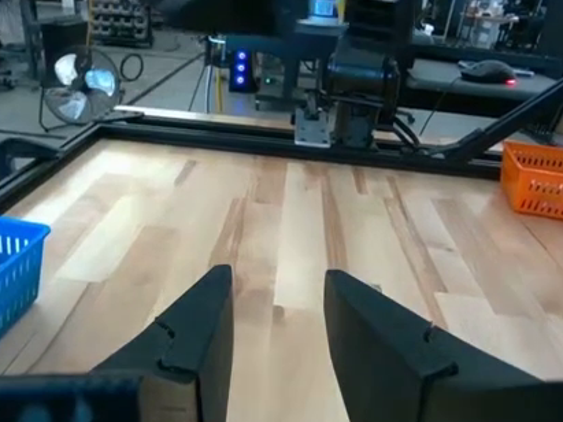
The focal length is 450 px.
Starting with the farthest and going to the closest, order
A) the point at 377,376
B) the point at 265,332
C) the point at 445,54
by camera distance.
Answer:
the point at 445,54 > the point at 265,332 > the point at 377,376

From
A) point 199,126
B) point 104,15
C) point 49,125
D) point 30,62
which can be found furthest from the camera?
point 104,15

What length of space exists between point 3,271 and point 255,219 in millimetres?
246

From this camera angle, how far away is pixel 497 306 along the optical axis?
37.2cm

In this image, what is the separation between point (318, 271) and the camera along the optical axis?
0.386 meters

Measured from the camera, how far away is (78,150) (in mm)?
556

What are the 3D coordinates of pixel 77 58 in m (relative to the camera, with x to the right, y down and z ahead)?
(-1.411, -1.055, 2.938)

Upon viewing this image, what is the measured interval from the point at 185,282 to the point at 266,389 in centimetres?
11.9

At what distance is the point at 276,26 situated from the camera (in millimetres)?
243

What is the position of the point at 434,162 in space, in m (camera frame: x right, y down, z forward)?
(0.205, -0.066, 0.616)

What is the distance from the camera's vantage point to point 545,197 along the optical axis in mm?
523

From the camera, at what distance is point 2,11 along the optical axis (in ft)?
11.721

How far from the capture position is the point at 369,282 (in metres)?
0.380

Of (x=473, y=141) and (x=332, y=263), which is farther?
(x=473, y=141)

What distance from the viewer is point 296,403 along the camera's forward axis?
0.261 metres

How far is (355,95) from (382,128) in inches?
3.59

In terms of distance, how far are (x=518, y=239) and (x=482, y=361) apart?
0.465 m

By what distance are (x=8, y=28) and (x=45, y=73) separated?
1041mm

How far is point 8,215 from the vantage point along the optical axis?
409 mm

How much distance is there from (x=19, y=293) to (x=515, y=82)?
97.4 centimetres

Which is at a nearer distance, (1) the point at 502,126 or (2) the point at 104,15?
(1) the point at 502,126

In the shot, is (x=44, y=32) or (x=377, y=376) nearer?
(x=377, y=376)

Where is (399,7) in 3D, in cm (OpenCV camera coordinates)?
(6.1, -10.6, 23.5)
